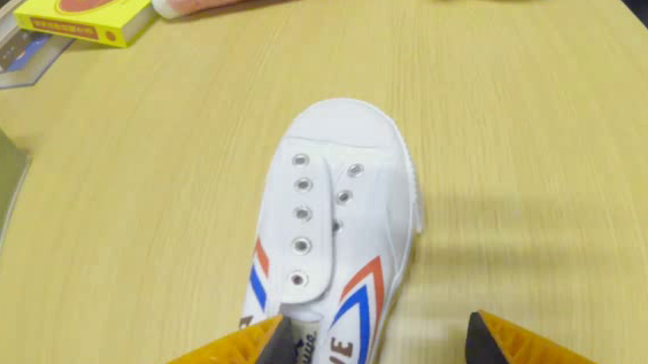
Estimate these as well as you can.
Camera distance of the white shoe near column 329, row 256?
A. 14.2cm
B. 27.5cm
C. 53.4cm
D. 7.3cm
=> A.
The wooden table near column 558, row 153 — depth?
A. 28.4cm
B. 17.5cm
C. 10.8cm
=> B.
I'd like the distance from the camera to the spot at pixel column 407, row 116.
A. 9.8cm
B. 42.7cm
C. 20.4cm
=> C.
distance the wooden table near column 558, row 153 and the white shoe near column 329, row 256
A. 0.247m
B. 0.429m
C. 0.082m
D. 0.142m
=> D.
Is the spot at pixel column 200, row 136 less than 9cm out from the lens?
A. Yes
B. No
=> B.
